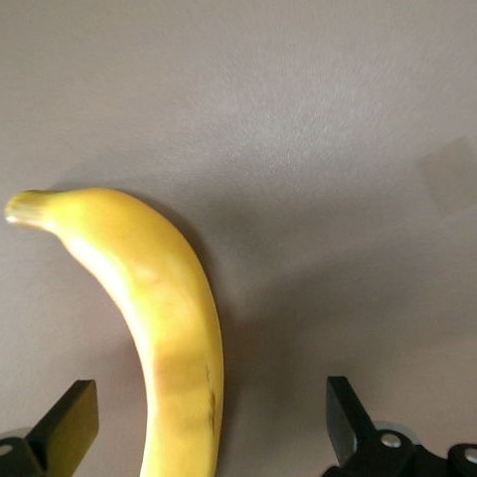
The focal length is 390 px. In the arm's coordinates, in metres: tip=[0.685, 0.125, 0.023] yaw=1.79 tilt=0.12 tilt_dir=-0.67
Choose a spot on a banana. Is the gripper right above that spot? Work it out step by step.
Banana: pixel (166, 307)
Going straight down, the gripper lands at: (215, 381)
Error right in the image ~ -0.020 m
Error up in the image ~ 0.034 m
Image right, in the arm's axes = (cos(yaw), sin(yaw)) = (cos(1.79), sin(1.79)) = (-0.217, 0.976)
Image up, in the arm's axes = (-sin(yaw), cos(yaw)) = (-0.976, -0.217)
Move = error right * image right + error up * image up = -0.020 * (-0.217, 0.976) + 0.034 * (-0.976, -0.217) = (-0.029, -0.027) m
New position = tip + move = (0.685, 0.125) + (-0.029, -0.027) = (0.656, 0.098) m
Length of the move = sqrt((-0.029)**2 + (-0.027)**2) = 0.040 m
Lined up (within 0.02 m)? 0.040 >= 0.02, so no
